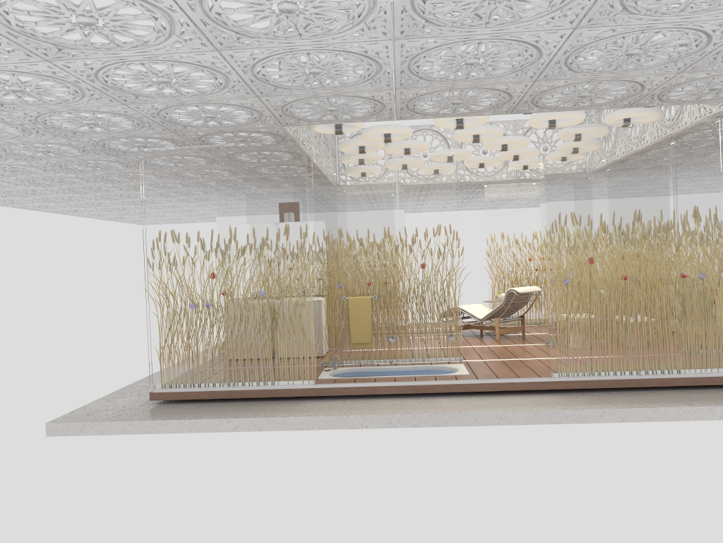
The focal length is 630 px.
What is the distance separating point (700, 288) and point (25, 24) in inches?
249

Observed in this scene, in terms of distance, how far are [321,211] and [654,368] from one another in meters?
4.20

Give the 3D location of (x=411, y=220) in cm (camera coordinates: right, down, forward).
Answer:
(63, -64, 784)

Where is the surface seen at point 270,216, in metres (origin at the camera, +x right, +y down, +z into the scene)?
(-0.97, -0.58, 6.68)

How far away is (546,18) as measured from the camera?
13.0 feet

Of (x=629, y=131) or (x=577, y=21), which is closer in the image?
(x=577, y=21)

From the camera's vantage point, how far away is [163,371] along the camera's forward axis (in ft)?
22.3

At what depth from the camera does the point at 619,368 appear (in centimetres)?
649

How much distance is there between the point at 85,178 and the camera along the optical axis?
994 centimetres

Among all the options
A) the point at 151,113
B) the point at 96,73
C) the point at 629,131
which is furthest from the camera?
the point at 629,131

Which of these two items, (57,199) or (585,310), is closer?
(585,310)

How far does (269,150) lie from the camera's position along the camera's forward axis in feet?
21.9

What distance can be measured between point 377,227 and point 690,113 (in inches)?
162

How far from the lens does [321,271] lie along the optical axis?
26.0 feet

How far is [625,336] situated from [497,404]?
1.56 meters

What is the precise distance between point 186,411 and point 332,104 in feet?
11.2

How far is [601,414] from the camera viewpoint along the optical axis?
5844 mm

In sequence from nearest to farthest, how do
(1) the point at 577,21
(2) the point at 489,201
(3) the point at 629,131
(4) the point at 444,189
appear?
(1) the point at 577,21 → (3) the point at 629,131 → (4) the point at 444,189 → (2) the point at 489,201

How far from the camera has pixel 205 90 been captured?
5.27 meters

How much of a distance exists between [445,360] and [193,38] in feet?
16.6

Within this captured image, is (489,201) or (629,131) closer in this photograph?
(629,131)

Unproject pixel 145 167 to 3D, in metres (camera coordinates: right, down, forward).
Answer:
(-2.33, -1.12, 6.75)

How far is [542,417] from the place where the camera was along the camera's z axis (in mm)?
5878
